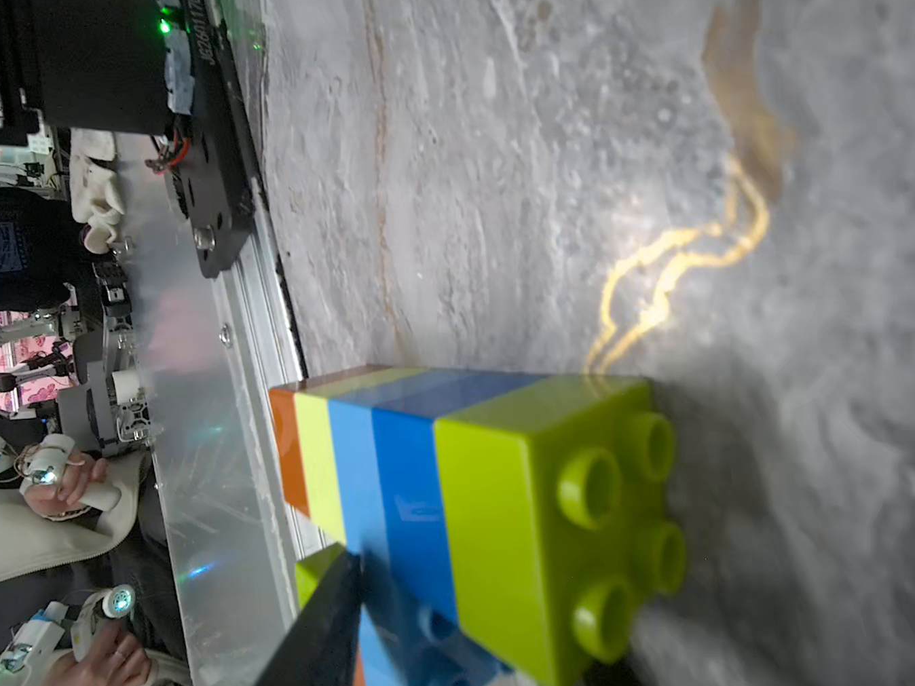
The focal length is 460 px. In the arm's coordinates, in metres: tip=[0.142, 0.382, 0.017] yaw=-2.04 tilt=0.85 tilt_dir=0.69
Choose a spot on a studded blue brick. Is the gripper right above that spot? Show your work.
Studded blue brick: pixel (432, 653)
Spot straight below the gripper: (452, 578)
Gap right in the picture ≈ 0.008 m, after correcting for the viewing angle (in raw pixels, the point is left of the landing spot)
Gap up in the picture ≈ -0.003 m
Picture right, in the arm's axes = (cos(yaw), sin(yaw)) = (cos(-2.04), sin(-2.04)) = (-0.452, -0.892)
Picture up, in the arm's axes = (-sin(yaw), cos(yaw)) = (0.892, -0.452)
Move = gap right × picture right + gap up × picture up = 0.008 × (-0.452, -0.892) + (-0.003) × (0.892, -0.452) = (-0.006, -0.006) m
Target = tip + move = (0.142, 0.382) + (-0.006, -0.006) = (0.136, 0.376) m
Distance to move = √((-0.006)² + (-0.006)²) = 0.008 m
Lined up (within 0.02 m)? 0.008 < 0.02, so yes
